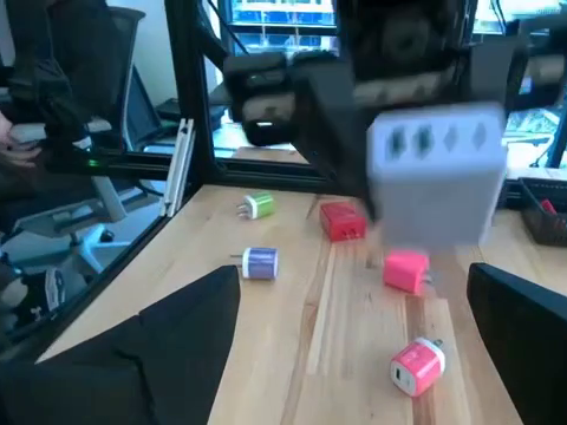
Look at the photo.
To move the white charger block at <437, 148> off the picture by the shortest route, should it be slid left or right?
right
If someone accidentally deleted half the image and the white charger block at <437, 148> survived, which half went, left or right?
left
